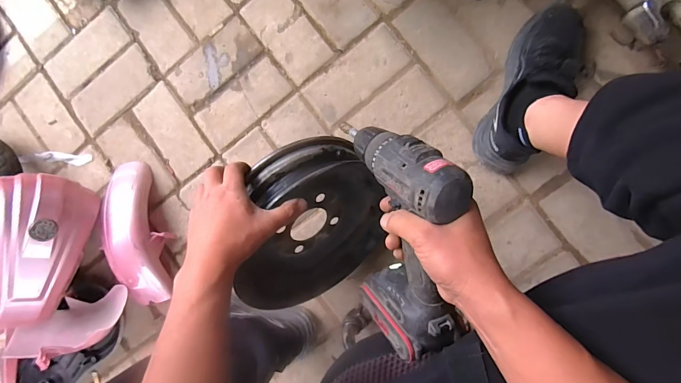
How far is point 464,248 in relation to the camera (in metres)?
0.29

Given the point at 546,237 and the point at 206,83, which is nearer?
the point at 546,237

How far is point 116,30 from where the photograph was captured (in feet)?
2.26

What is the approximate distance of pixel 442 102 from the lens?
621 mm

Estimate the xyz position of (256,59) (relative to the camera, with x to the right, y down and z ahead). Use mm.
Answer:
(-159, -249, 663)

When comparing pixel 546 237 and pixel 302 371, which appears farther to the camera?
pixel 302 371

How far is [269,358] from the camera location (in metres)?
0.54

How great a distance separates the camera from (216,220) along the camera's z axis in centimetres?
35.6

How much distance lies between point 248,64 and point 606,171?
1.899ft

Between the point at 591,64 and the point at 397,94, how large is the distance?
12.39 inches

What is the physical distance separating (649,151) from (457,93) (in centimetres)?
34.4

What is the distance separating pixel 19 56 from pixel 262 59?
537 mm

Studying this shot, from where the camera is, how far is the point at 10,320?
595 mm

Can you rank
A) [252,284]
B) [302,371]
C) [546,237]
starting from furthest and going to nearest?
[302,371], [546,237], [252,284]

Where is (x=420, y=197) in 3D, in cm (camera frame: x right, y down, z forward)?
(6.3, 0.5, 28.5)

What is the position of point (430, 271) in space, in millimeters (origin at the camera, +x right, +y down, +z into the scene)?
(74, 65, 295)

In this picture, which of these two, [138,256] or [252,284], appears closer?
[252,284]

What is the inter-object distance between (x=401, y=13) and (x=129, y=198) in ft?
1.97

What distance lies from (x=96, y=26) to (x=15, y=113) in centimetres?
26.0

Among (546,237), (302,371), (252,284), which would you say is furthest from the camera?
(302,371)

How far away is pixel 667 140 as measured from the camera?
29.5 centimetres

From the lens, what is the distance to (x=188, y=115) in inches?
26.83

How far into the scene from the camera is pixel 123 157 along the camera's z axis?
0.70 m
